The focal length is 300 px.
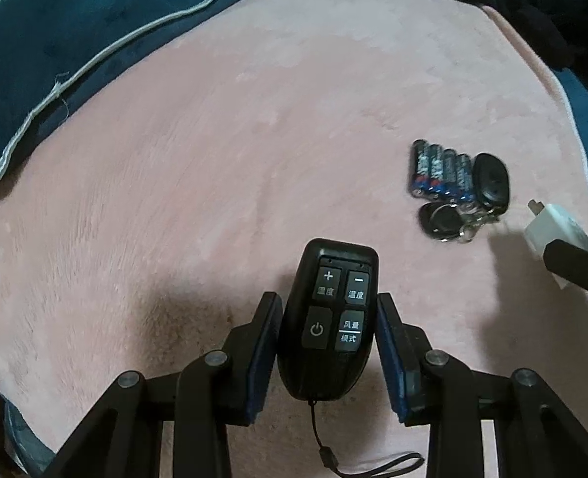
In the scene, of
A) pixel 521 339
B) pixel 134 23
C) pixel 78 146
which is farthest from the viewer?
pixel 134 23

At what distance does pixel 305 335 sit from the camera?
0.098 metres

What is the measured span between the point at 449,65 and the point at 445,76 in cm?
2.8

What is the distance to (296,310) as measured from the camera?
0.103 meters

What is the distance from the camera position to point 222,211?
18.4 centimetres

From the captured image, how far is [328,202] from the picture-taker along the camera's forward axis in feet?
0.623

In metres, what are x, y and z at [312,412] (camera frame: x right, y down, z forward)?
(0.007, 0.089, 0.138)

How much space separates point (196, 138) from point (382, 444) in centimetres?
23.2

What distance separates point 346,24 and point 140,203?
11.97 inches

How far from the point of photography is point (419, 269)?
17.3cm

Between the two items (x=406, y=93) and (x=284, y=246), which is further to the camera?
(x=406, y=93)

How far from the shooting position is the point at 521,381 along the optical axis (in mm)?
55

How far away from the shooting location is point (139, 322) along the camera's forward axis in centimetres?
15.3

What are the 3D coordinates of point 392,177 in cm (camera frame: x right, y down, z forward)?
(6.8, -4.2, 20.0)

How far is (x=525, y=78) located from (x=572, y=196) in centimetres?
19.4

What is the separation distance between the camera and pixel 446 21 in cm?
31.9

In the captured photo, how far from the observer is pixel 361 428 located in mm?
137

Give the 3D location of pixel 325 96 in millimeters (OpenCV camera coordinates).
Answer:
(24, -118, 233)

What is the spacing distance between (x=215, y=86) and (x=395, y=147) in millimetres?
161

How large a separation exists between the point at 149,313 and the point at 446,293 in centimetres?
17.4

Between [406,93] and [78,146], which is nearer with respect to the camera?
[78,146]

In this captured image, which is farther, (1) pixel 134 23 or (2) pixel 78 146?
(1) pixel 134 23

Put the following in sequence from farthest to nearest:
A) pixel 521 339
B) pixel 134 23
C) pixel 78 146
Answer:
pixel 134 23 → pixel 78 146 → pixel 521 339
